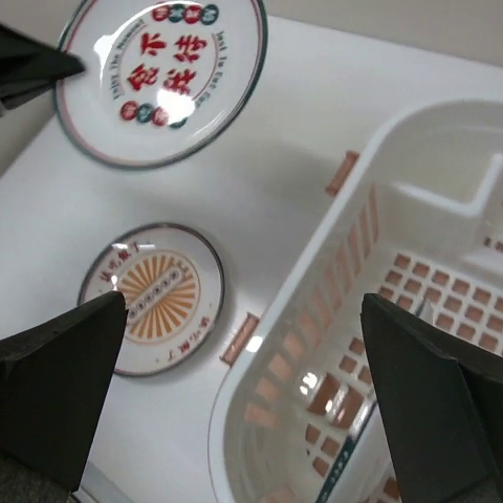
**Question:** What about the dish rack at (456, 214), within 680 mm of the jaw tips?
**Answer:** yes

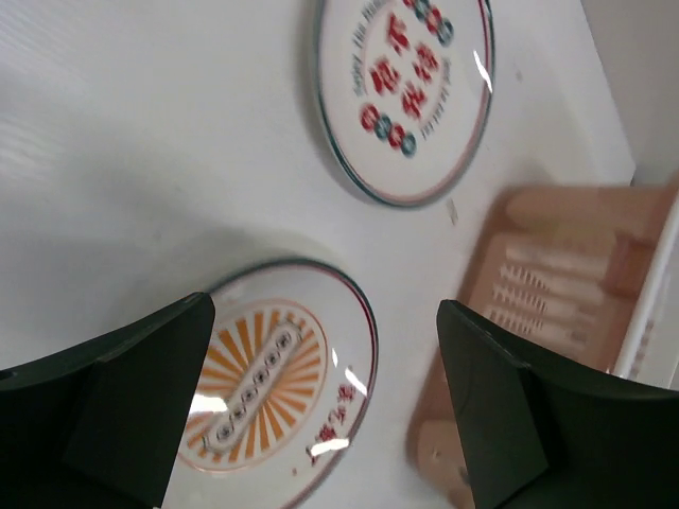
**Question:** What about the plate at (404, 68), within 400 mm of the jaw tips?
**Answer:** yes

